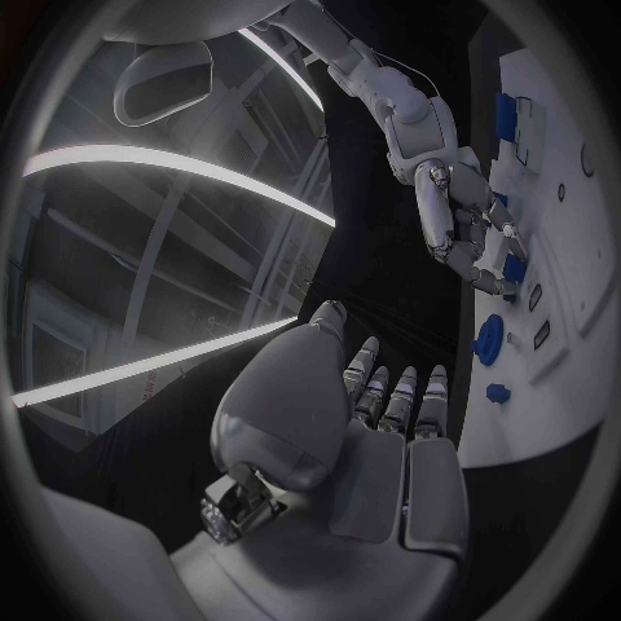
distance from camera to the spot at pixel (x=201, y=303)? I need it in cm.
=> ~213.3 cm
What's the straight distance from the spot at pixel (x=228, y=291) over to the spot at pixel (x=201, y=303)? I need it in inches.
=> ~15.9 in
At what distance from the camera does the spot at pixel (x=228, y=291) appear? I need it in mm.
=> ~2265 mm
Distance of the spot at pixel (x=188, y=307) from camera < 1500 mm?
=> no
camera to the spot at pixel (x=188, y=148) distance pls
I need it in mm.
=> ~1392 mm
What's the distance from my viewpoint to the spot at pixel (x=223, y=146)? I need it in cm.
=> ~170.7 cm
